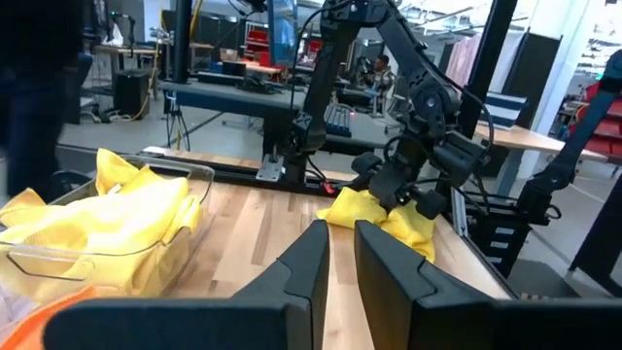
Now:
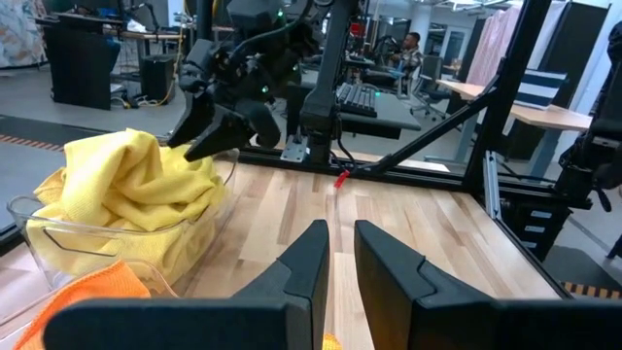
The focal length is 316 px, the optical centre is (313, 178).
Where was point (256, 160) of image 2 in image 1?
[231, 180]
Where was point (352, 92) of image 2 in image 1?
[327, 112]
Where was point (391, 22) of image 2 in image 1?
[366, 44]
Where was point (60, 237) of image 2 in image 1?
[25, 262]
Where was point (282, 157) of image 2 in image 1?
[257, 176]
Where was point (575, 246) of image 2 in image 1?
[540, 259]
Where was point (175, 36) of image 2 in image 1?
[151, 51]
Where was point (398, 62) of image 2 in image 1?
[372, 83]
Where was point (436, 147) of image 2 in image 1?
hidden
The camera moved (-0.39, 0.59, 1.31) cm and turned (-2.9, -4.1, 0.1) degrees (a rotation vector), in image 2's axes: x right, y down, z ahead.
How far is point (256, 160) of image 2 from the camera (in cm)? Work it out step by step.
Match in image 1: (231, 180)
Lens distortion: small
Corrected for the turn = (231, 180) rotated by (2.9, 4.1, -0.1) degrees = (255, 164)
Disparity in y = 164 - 160 = 4 px, too small to triangulate
Depth ~ 72.4 cm
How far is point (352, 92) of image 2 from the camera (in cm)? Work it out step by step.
Match in image 1: (327, 112)
Lens distortion: small
Corrected for the turn = (327, 112) rotated by (2.9, 4.1, -0.1) degrees = (350, 95)
Disparity in y = 95 - 92 = 3 px, too small to triangulate
Depth ~ 121.0 cm
